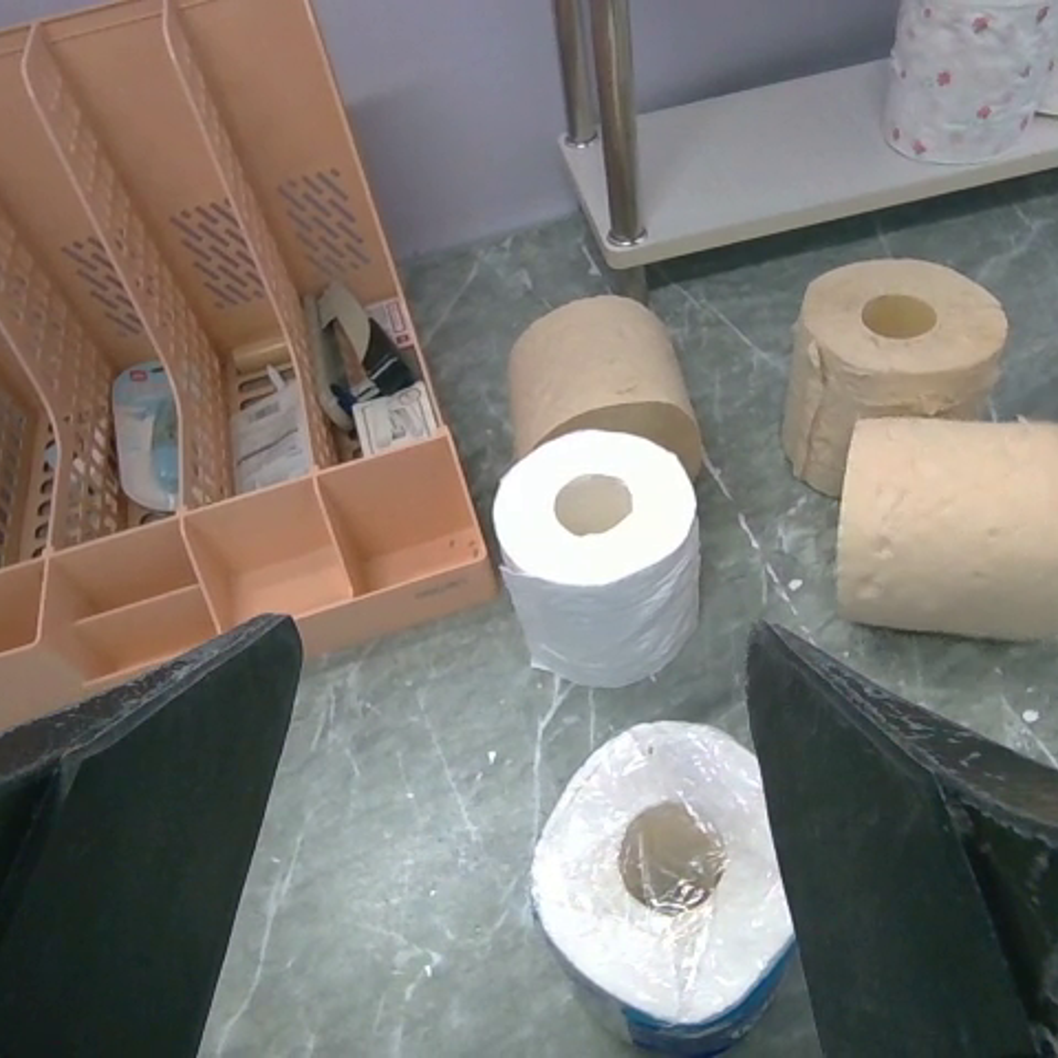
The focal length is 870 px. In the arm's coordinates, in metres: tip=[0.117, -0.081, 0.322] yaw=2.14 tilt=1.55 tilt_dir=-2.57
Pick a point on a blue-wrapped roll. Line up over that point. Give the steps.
Blue-wrapped roll: at (662, 882)
Spot straight below the gripper: (626, 945)
Gap right in the image: about 0.014 m
Gap up in the image: about 0.022 m
Image right, in the arm's axes = (cos(yaw), sin(yaw)) = (cos(2.14), sin(2.14)) = (-0.539, 0.842)
Image up, in the arm's axes = (-sin(yaw), cos(yaw)) = (-0.842, -0.539)
Move = gap right * image right + gap up * image up = 0.014 * (-0.539, 0.842) + 0.022 * (-0.842, -0.539) = (-0.026, 0.000) m
Target = tip + move = (0.117, -0.081) + (-0.026, 0.000) = (0.091, -0.081) m
Length of the move = sqrt((-0.026)^2 + 0.000^2) = 0.026 m
Lined up to begin with (within 0.02 m)? 0.026 >= 0.02, so no
